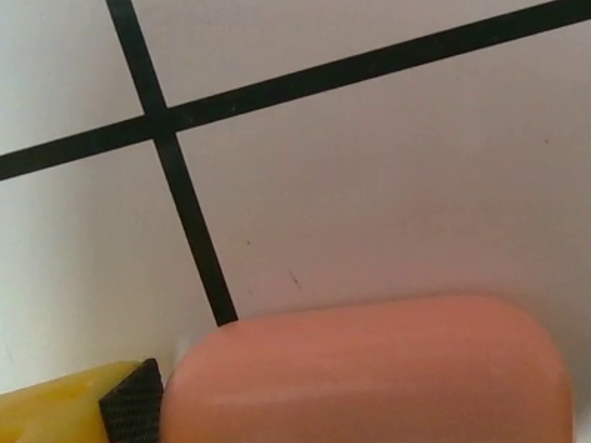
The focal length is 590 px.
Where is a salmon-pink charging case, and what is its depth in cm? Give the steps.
Location: (421, 411)
Endpoints: (163, 409), (571, 409)
Size in pixels = 571 - 163 = 408 px
True size ≈ 5.6 cm
Depth = focal length * true size / size in pixels = 590 * 5.6 / 408 = 8.1 cm
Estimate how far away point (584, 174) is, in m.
0.088
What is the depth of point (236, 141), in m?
0.091
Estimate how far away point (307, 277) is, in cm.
9.5
